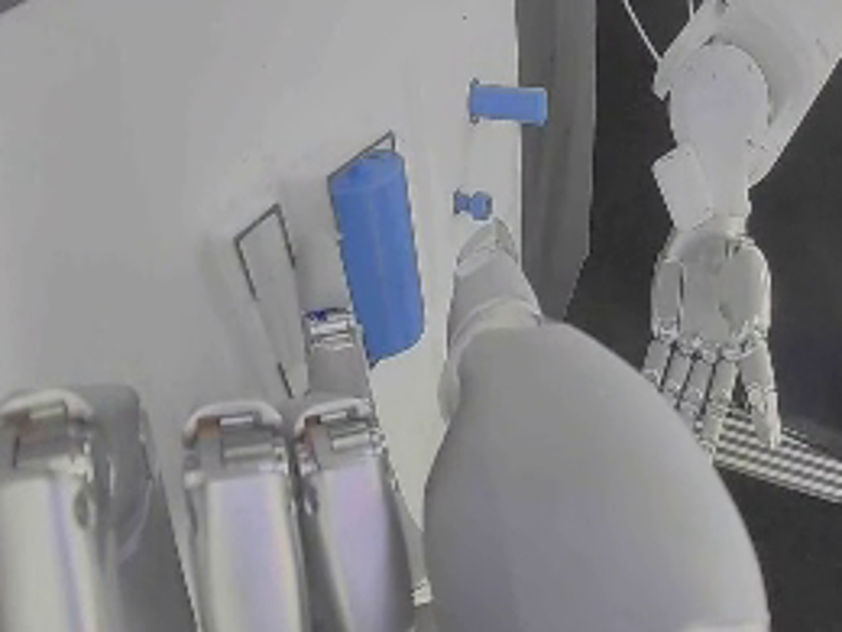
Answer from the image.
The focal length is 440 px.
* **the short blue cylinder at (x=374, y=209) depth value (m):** 0.144
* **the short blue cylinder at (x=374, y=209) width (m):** 0.026
